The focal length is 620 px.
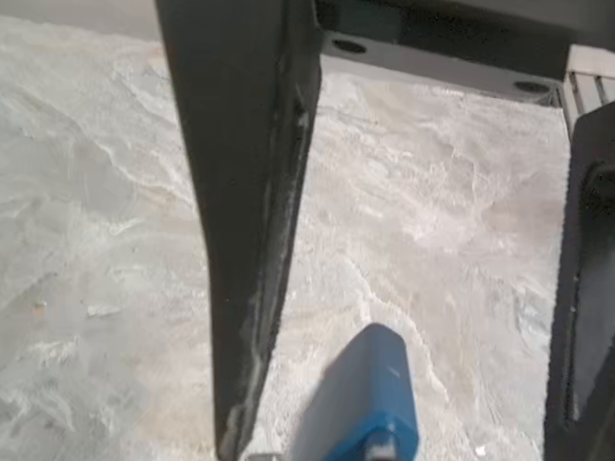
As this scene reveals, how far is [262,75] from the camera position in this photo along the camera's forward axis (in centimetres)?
8.1

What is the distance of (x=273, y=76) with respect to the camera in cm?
8.1

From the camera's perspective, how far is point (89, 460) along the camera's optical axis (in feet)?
1.222

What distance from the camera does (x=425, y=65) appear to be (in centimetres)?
12.8

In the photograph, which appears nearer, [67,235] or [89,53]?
[67,235]

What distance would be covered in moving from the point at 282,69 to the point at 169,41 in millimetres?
15

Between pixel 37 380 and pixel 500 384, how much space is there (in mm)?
295

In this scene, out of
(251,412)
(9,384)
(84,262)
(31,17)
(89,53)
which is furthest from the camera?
(31,17)

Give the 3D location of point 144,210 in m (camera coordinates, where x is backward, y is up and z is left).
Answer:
(-0.510, 0.016, 0.127)

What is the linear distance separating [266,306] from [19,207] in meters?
0.461

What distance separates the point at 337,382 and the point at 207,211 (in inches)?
1.62

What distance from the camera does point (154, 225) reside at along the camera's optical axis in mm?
500

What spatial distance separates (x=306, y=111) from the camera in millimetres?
107

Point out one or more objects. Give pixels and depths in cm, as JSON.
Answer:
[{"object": "blue padlock", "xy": [351, 454], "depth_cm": 9.6}]

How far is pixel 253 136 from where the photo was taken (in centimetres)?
8.4

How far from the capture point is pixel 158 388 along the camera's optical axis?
1.329ft

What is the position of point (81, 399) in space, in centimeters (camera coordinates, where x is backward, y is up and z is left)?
(-39.9, -9.4, 13.4)

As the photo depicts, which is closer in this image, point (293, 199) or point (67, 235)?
point (293, 199)
